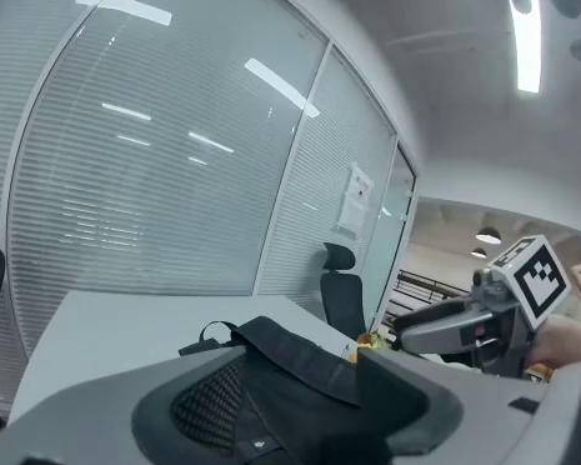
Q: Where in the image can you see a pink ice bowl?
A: Pink ice bowl not visible.
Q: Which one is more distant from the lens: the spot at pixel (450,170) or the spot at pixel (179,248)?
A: The spot at pixel (450,170).
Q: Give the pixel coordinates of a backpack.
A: (297,390)
